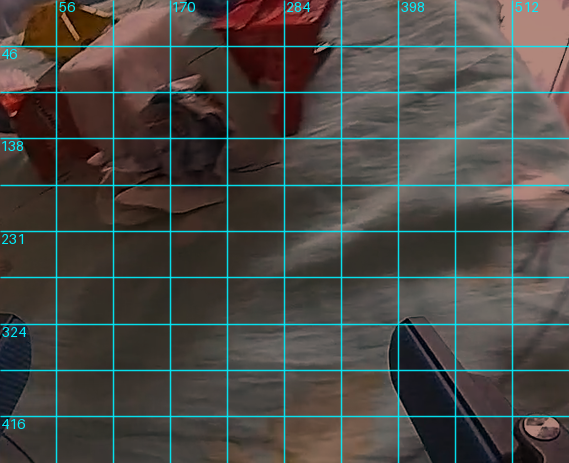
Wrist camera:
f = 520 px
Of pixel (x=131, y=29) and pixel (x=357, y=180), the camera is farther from pixel (x=131, y=29).
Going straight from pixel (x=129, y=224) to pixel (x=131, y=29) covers 101 millimeters.
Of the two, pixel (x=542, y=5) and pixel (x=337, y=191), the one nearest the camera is pixel (x=337, y=191).
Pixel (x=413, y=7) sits 262 millimeters from the camera.
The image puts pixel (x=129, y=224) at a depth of 227 millimeters.
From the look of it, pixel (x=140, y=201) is 207 millimeters from the camera.
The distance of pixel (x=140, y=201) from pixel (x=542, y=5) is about 1161 millimeters.
